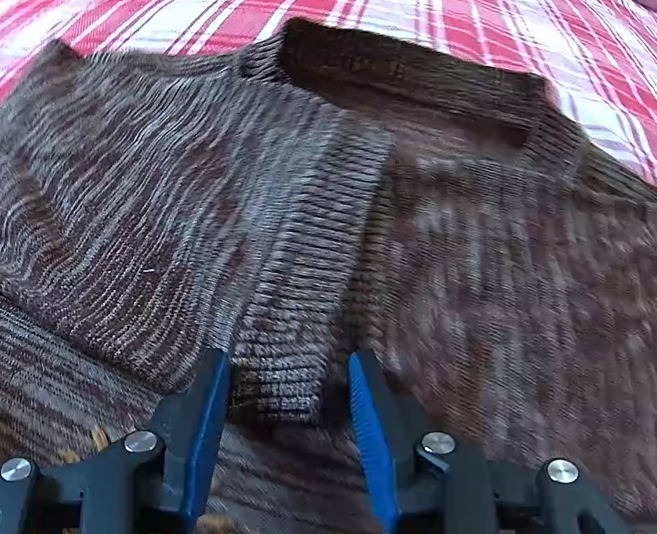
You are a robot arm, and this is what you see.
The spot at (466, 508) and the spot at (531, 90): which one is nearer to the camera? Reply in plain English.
The spot at (466, 508), by the look of it.

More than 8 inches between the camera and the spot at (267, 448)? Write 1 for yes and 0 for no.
0

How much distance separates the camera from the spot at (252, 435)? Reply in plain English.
Close to 4.6 inches.

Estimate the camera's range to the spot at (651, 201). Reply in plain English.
The depth is 7.1 inches.

